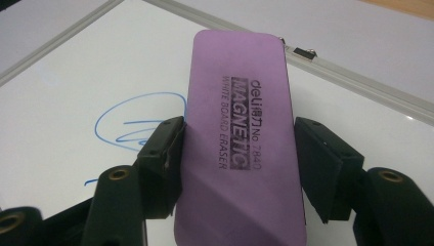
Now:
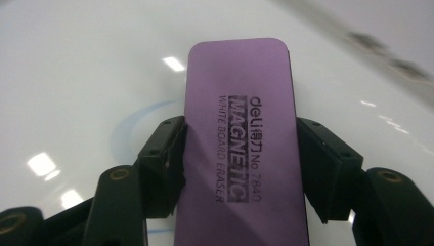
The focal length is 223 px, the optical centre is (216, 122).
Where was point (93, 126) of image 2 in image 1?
[84, 120]
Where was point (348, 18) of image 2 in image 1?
[270, 28]
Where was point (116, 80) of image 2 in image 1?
[100, 92]
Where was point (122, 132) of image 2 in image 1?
[100, 122]
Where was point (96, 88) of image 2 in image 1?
[88, 98]
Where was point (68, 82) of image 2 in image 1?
[72, 97]
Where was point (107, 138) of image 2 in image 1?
[91, 126]
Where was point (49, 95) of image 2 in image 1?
[61, 106]
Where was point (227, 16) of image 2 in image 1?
[175, 42]
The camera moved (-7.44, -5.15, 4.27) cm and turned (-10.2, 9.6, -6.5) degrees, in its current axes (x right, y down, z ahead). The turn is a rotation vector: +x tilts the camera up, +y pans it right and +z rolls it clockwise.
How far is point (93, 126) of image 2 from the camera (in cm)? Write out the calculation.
Same point in image 1: (84, 120)
Lens distortion: small
With the camera's turn undone = (84, 120) rotated by (10.2, -9.6, 6.5) degrees = (27, 57)
Disparity in y = 57 - 126 = -69 px
Pixels from centre = 57 - 122 = -65 px
Depth = (focal length * move down - pixels from centre * move ahead) / disparity = (223 * (-5.15) - (-65) * 4.27) / (-69) = (-1148.45 - (-277.55)) / (-69) = -870.9 / (-69) = 12.6 cm
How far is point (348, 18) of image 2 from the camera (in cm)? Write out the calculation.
Same point in image 1: (270, 28)
Lens distortion: small
With the camera's turn undone = (270, 28) rotated by (10.2, -9.6, 6.5) degrees = (248, -14)
Disparity in x = 248 - 348 = -100 px
Pixels from centre = 248 - 216 = 32 px
Depth = (focal length * move right - pixels from centre * move ahead) / disparity = (223 * (-7.44) - 32 * 4.27) / (-100) = (-1659.12 - 136.64) / (-100) = -1795.76 / (-100) = 18.0 cm
